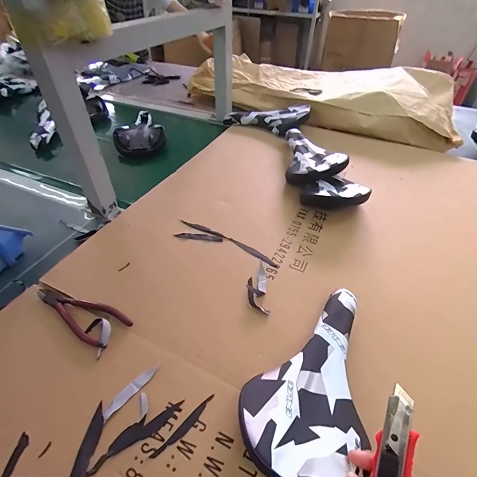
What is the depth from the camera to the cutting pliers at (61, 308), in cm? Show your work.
Edge pixels: (37, 293), (133, 325)
Actual size parallel to the image plane ≈ 14.7 cm
Size in the image = √((133 − 37)² + (325 − 293)²) = 101 px
Focal length ≈ 290 px
Depth = focal length × actual size / size in the image = 290 × 14.7 / 101 = 42.2 cm
